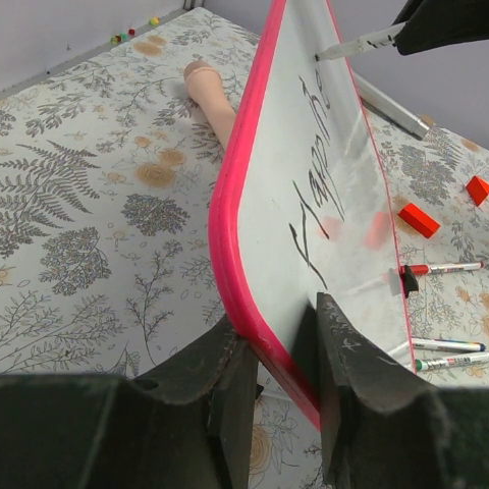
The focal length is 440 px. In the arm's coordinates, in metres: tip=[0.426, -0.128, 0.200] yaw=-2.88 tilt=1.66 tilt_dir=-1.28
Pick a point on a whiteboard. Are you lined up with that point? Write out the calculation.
Whiteboard: pixel (303, 241)
Spot straight below the gripper: (284, 304)
Gap right in the picture ≈ 0.002 m
Gap up in the picture ≈ 0.019 m
Picture right, in the arm's axes = (cos(yaw), sin(yaw)) = (cos(-2.88), sin(-2.88)) = (-0.966, -0.259)
Picture up, in the arm's axes = (-sin(yaw), cos(yaw)) = (0.259, -0.966)
Move = gap right × picture right + gap up × picture up = 0.002 × (-0.966, -0.259) + 0.019 × (0.259, -0.966) = (0.003, -0.019) m
New position = tip + move = (0.426, -0.128) + (0.003, -0.019) = (0.429, -0.147) m
Length of the move = √(0.003² + (-0.019)²) = 0.019 m
Lined up (within 0.02 m)? 0.019 < 0.02, so yes
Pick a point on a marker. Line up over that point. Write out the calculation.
Marker: pixel (462, 361)
Spot straight below the gripper: (284, 304)
Gap right in the picture ≈ 0.242 m
Gap up in the picture ≈ 0.134 m (as if seen from straight overhead; perspective puts the point's pixel below the landing spot)
Picture right, in the arm's axes = (cos(yaw), sin(yaw)) = (cos(-2.88), sin(-2.88)) = (-0.966, -0.259)
Picture up, in the arm's axes = (-sin(yaw), cos(yaw)) = (0.259, -0.966)
Move = gap right × picture right + gap up × picture up = 0.242 × (-0.966, -0.259) + 0.134 × (0.259, -0.966) = (-0.199, -0.192) m
New position = tip + move = (0.426, -0.128) + (-0.199, -0.192) = (0.227, -0.320) m
Length of the move = √((-0.199)² + (-0.192)²) = 0.277 m
Lined up before the move (within 0.02 m)? 0.277 ≥ 0.02, so no
